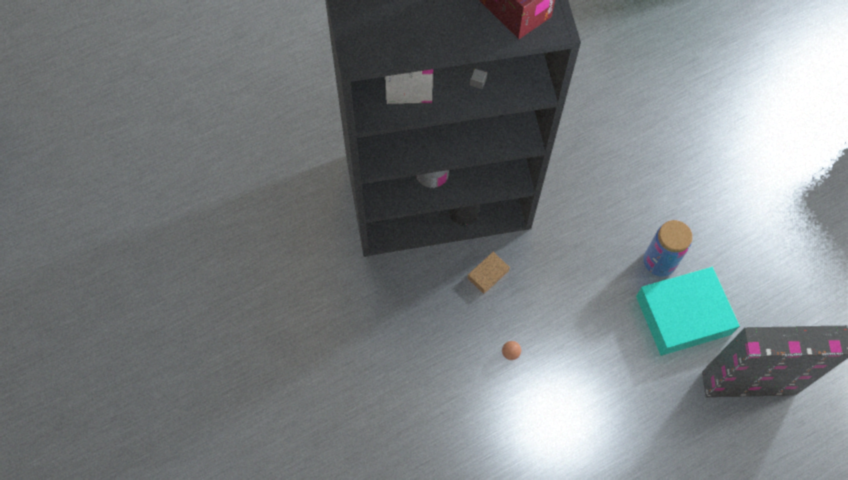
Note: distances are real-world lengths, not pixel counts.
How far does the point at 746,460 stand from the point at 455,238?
0.735m

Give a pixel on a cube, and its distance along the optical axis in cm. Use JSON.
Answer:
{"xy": [478, 78], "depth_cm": 160.2}

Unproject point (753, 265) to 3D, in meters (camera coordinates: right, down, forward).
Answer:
(0.705, 0.055, 2.049)

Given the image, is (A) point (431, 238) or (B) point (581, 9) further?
(B) point (581, 9)

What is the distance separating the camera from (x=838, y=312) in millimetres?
2007

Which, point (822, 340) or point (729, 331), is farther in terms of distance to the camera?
point (729, 331)

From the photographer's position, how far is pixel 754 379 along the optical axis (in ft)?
5.950

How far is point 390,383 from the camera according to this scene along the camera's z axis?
1.936 metres

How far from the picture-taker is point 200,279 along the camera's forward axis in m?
2.024

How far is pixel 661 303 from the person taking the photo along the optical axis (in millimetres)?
1951

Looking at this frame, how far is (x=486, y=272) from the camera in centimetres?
201.0

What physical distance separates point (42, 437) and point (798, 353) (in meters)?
1.435

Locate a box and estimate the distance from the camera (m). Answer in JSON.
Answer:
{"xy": [488, 272], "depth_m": 2.010}

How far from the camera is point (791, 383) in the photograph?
1847 mm

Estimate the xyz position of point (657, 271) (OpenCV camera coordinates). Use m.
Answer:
(0.491, 0.066, 2.012)

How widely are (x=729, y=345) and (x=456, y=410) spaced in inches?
21.27

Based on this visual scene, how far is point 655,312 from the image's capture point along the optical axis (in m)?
1.943

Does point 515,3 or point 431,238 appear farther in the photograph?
point 431,238

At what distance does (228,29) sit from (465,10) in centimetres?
97.6
